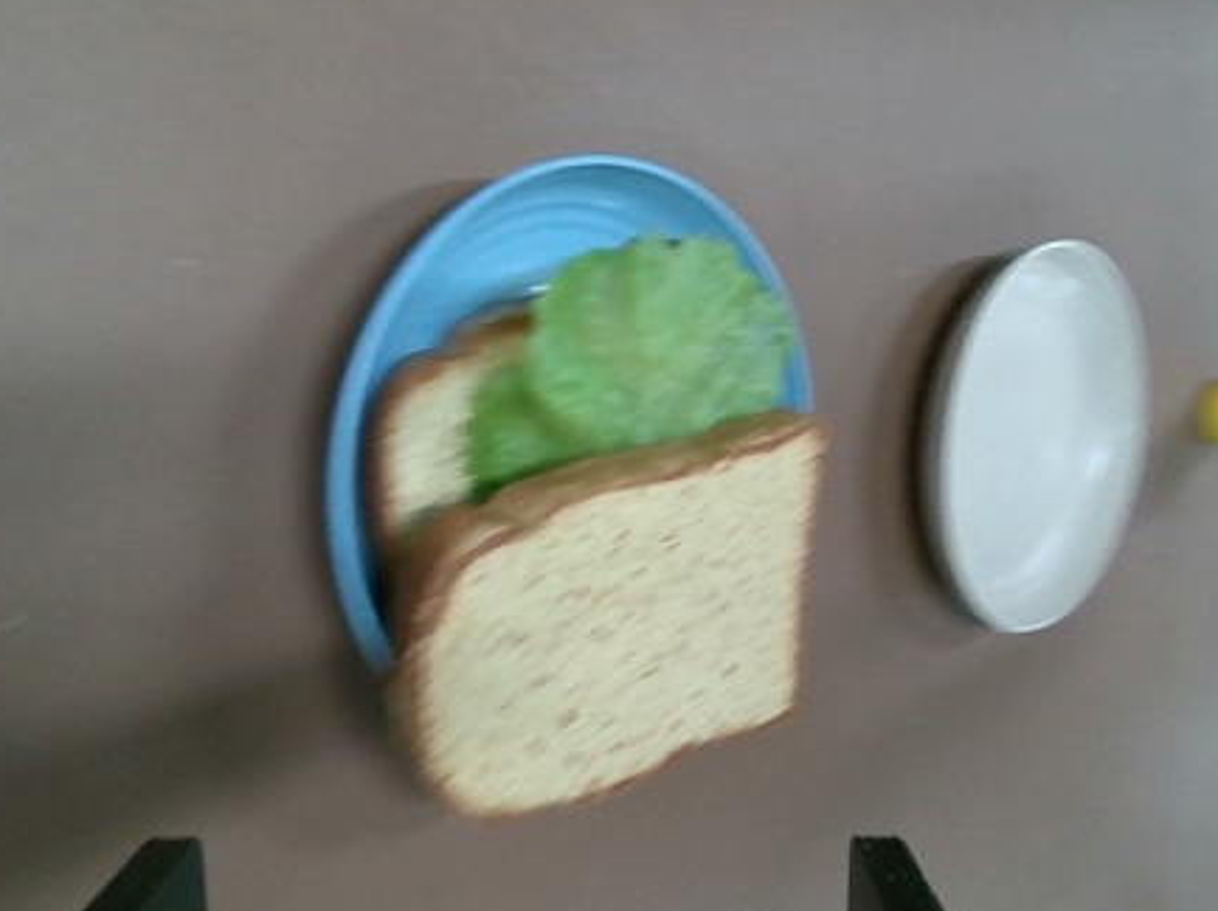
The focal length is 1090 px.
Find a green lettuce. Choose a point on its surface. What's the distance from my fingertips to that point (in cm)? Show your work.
Where the fingertips would meet: pixel (532, 860), depth ≈ 16.4 cm
Green lettuce: pixel (662, 341), depth ≈ 33.8 cm
Forward = object depth - fingertip depth = 33.8 - 16.4 = 17.4 cm
Right of the fingertips ≈ 2.9 cm
Down from the fingertips ≈ -9.5 cm
Total distance = sqrt(forward^2 + right^2 + down^2) = sqrt(17.4^2 + 2.9^2 + (-9.5)^2) = 20.0 cm
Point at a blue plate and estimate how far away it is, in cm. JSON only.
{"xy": [507, 240], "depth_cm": 34.5}
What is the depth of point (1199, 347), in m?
0.735
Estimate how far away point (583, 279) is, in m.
0.330
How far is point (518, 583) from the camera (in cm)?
30.7
